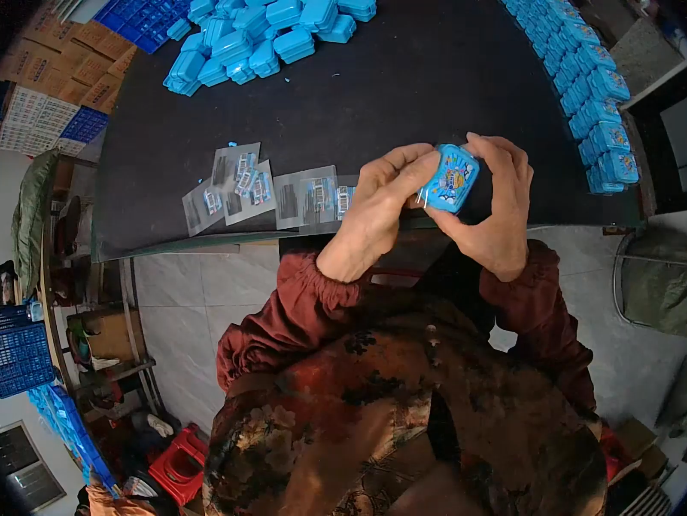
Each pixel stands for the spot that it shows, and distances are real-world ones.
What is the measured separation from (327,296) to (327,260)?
0.118 ft

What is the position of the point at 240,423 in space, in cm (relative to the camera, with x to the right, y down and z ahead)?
(-8.0, 12.6, 16.2)

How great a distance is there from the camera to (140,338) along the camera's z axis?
129.6cm

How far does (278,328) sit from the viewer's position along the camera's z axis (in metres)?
0.27

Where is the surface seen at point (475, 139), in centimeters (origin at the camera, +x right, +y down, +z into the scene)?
(10.3, -9.4, 17.4)

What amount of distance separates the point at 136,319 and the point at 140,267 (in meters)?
0.37

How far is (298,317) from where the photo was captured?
0.848 ft

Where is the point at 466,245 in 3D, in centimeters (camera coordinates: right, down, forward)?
(11.0, -1.1, 21.8)

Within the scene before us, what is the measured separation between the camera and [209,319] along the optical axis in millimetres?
1179

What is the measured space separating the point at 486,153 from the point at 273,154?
0.901 ft

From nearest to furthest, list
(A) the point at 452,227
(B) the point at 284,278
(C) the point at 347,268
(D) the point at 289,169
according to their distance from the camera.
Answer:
(A) the point at 452,227, (C) the point at 347,268, (B) the point at 284,278, (D) the point at 289,169

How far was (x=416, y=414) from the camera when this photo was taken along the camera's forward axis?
0.16m

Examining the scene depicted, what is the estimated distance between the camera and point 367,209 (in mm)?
208

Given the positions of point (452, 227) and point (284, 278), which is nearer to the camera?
point (452, 227)

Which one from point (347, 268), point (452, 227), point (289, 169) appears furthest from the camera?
point (289, 169)

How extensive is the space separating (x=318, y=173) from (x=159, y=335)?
1551mm

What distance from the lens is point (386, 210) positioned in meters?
0.20

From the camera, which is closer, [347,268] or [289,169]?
[347,268]

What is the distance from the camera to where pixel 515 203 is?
0.17 meters

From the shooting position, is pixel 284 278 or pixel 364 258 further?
pixel 284 278

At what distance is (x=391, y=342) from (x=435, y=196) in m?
0.14

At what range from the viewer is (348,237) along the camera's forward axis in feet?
0.73

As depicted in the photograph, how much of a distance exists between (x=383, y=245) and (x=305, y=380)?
13.9 cm
